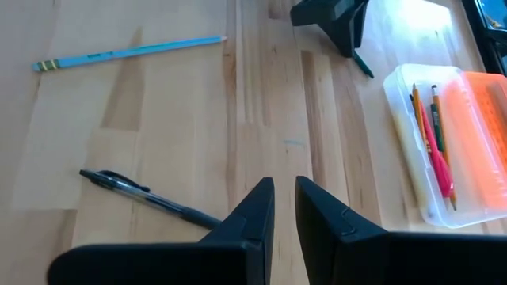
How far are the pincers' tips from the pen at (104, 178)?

6.6 inches.

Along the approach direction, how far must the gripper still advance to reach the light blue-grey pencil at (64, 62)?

5.6 inches along the approach axis.

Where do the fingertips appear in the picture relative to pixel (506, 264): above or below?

The fingertips appear above pixel (506, 264) in the picture.

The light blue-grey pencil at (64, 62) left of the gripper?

yes

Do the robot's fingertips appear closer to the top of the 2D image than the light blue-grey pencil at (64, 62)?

No.

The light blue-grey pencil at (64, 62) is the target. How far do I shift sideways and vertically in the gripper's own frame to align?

Move the gripper 7.2 inches left and 1.7 inches up.

